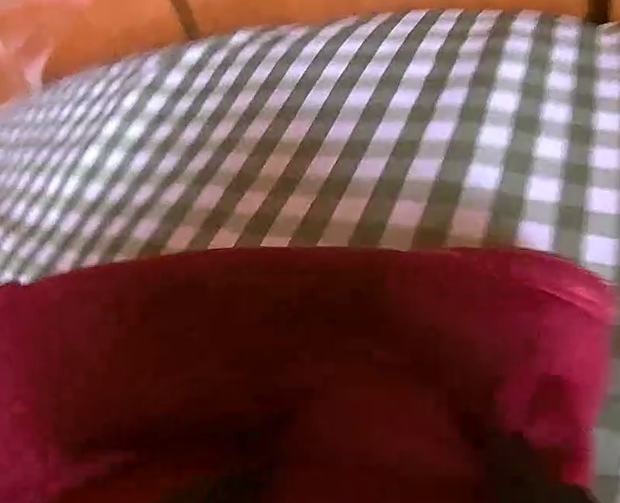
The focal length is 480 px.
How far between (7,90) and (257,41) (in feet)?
1.95

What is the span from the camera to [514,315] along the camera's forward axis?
119 mm

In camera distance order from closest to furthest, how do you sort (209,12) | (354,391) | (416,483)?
(416,483) → (354,391) → (209,12)

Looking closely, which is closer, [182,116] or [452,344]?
[452,344]

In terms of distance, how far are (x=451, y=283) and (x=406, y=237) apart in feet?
0.26

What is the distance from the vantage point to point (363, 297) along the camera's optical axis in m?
0.12

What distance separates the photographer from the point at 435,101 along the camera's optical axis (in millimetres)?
252

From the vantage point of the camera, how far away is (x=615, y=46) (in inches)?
9.44

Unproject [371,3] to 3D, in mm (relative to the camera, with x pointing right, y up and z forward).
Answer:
(43, 204, 355)

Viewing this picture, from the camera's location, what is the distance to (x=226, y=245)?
0.23 m

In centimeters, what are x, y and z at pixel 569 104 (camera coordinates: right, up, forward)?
(13.3, 8.3, 22.2)

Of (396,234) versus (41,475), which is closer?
(41,475)

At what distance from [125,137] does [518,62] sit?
274 mm

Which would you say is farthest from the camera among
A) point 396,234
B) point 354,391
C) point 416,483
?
point 396,234

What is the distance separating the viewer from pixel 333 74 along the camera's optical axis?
0.30 m

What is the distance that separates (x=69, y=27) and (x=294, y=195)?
0.49m

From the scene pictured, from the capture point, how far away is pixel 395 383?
0.12 metres

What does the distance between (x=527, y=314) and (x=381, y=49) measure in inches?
9.47

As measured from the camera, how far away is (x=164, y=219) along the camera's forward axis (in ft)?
0.86

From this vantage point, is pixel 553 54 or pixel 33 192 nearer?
pixel 553 54

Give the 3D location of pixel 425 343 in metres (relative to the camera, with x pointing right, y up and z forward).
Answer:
(0.029, -0.023, 0.119)

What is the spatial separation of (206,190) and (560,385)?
0.685ft

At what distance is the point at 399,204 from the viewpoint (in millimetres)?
215
